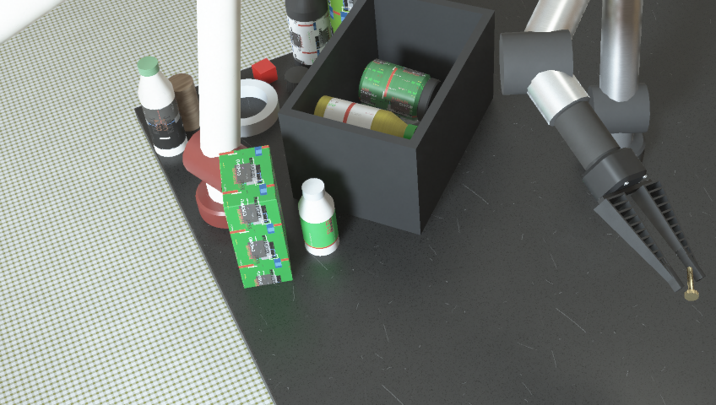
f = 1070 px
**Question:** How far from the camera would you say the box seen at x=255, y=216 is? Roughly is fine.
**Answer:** 1.4 meters

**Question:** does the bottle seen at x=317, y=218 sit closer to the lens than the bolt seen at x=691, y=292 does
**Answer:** nope

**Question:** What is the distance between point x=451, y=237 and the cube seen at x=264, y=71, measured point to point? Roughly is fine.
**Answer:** 0.4 meters

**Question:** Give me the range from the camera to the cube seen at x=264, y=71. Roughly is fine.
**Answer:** 1.7 meters

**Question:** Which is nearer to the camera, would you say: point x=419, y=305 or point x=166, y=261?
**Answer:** point x=419, y=305

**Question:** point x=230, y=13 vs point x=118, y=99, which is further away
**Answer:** point x=118, y=99

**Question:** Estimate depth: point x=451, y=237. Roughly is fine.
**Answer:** 1.5 meters

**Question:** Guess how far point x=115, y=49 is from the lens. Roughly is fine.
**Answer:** 2.9 meters

